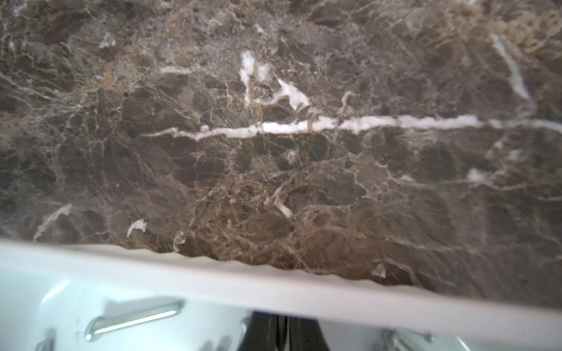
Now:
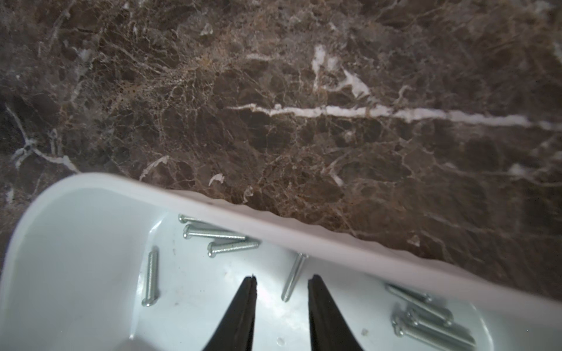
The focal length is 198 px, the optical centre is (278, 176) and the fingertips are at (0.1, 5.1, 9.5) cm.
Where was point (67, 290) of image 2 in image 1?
out of view
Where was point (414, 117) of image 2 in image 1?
[362, 127]
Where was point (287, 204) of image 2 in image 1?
[228, 247]
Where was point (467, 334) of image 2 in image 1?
out of view
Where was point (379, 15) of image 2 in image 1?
[310, 13]
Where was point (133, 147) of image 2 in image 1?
[21, 198]
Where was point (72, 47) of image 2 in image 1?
out of view
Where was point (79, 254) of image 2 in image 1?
out of view
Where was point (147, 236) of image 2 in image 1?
[33, 318]
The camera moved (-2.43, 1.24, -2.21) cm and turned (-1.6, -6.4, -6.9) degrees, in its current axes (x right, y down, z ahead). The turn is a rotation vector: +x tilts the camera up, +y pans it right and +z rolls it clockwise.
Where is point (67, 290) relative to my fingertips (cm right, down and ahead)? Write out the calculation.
Match in image 1: out of view, so can't triangulate
Depth by eye ≈ 10.3 cm
Right of the camera ≈ -11.1 cm
Down from the camera ≈ 5.6 cm
Offset = (right, down, depth) - fingertips = (-11.1, 5.6, 10.3) - (0.1, 5.1, 9.5) = (-11.2, 0.5, 0.8) cm
Between the fingers? no
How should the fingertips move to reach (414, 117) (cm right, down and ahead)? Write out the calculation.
Match in image 1: (362, 127)
Lens distortion: small
Corrected for the turn = (362, 127) rotated by (1.6, 6.4, 6.9) degrees = (396, 131)
Disparity in x = 396 - 414 = -18 px
Pixels from centre = 396 - 278 = 118 px
Depth = (focal length × move right - pixels from centre × move ahead) / disparity = (198 × (-2.43) - 118 × (-2.21)) / (-18) = (-481.14 - (-260.78)) / (-18) = -220.36 / (-18) = 12.2 cm
Right of the camera ≈ 8.4 cm
Down from the camera ≈ -3.4 cm
Offset = (right, down, depth) - fingertips = (8.4, -3.4, 12.2) - (0.1, 5.1, 9.5) = (8.3, -8.5, 2.7) cm
Between the fingers? no
